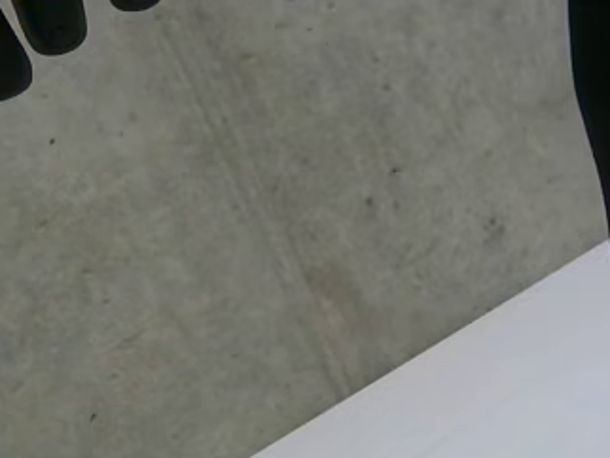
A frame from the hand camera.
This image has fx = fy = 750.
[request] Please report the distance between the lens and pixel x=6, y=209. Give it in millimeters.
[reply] 582 mm
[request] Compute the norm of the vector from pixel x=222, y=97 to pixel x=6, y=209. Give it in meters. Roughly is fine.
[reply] 0.20 m
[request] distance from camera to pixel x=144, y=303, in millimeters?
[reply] 618 mm
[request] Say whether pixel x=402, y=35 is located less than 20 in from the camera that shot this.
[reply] No
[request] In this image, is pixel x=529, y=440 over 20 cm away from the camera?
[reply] Yes
